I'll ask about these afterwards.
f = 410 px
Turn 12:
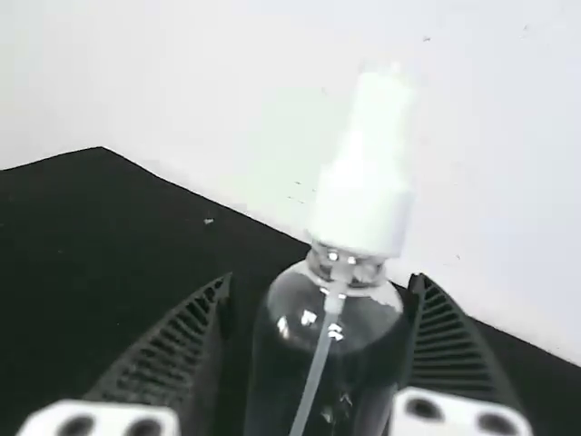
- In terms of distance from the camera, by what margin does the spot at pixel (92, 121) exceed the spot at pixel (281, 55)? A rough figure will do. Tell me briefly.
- Around 13 cm, I think.
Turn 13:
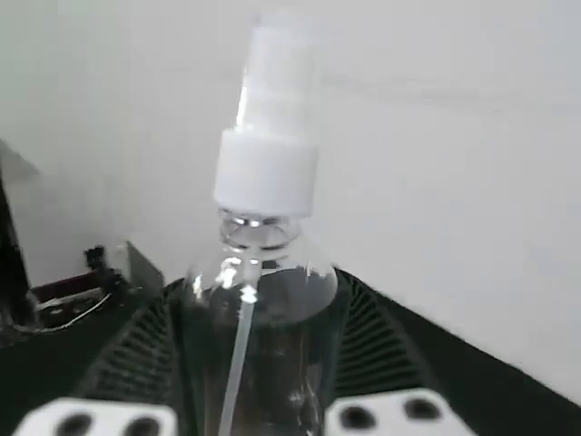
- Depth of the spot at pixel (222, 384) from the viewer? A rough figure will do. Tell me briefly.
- The depth is 10 cm.
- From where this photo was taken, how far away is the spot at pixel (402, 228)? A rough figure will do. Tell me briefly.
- The spot at pixel (402, 228) sits about 43 cm away.
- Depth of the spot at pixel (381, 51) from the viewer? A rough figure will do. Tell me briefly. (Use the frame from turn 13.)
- I'd say 37 cm.
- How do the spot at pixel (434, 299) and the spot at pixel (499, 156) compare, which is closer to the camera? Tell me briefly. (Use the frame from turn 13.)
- It's the spot at pixel (499, 156).
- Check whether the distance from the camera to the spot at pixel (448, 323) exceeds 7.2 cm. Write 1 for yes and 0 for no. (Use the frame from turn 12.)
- 1
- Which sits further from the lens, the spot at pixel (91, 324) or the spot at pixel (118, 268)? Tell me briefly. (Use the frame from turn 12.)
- The spot at pixel (118, 268) is further away.
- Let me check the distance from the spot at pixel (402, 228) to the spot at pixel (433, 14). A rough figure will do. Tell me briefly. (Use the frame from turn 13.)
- roughly 20 cm
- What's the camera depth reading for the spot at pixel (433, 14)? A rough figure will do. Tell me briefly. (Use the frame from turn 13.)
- It's roughly 33 cm from the lens.
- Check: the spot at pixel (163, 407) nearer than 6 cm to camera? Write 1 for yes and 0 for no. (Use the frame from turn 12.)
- 0
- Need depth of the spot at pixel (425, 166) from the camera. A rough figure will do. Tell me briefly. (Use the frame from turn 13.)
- Around 39 cm.
